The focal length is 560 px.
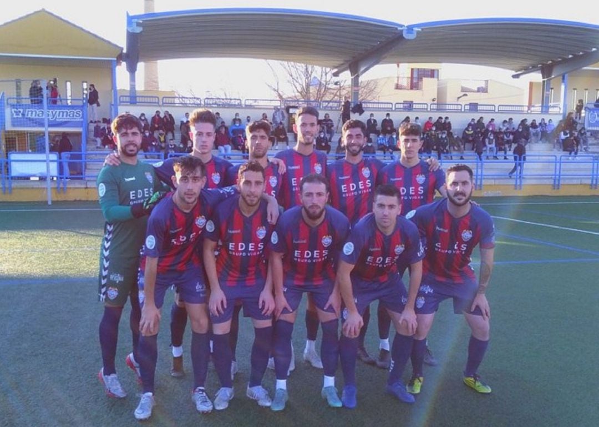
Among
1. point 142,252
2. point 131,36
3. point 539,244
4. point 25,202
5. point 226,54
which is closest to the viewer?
point 142,252

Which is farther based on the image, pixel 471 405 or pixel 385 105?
pixel 385 105

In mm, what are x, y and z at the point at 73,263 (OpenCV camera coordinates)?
(-3127, 691, 7734)

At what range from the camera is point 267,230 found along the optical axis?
3895 mm

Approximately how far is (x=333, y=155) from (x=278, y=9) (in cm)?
571

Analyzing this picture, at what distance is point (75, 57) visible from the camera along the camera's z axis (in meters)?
21.4

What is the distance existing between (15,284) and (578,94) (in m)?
31.2

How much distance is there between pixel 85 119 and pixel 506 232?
12990mm

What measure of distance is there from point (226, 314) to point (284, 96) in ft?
138

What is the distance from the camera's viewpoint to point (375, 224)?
12.8 ft

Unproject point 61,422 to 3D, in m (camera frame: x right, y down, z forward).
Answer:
(-1.49, 1.31, 3.50)

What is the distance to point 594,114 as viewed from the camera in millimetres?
24953

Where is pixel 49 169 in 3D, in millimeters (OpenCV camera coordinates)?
(-6451, -1143, 14398)

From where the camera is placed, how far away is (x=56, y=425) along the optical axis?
3467 mm

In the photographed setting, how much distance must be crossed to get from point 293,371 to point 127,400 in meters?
1.26

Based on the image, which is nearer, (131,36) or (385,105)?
(131,36)

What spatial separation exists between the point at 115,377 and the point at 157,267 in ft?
2.86

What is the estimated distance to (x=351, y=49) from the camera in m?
23.6

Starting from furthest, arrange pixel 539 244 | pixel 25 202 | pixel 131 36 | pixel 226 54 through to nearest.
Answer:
pixel 226 54
pixel 131 36
pixel 25 202
pixel 539 244

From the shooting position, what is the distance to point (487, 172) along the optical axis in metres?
20.5

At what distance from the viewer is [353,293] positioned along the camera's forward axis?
159 inches

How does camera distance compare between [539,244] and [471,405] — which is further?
[539,244]

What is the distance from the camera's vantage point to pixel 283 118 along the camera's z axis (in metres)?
22.5
